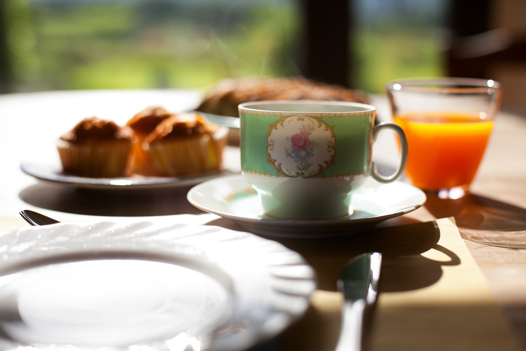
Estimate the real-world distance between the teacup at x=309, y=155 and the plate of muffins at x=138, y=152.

8.4 inches.

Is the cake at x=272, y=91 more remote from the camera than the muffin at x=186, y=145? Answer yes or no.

Yes.

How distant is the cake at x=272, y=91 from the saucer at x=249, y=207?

16.1 inches.

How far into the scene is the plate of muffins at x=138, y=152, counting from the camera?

24.3 inches.

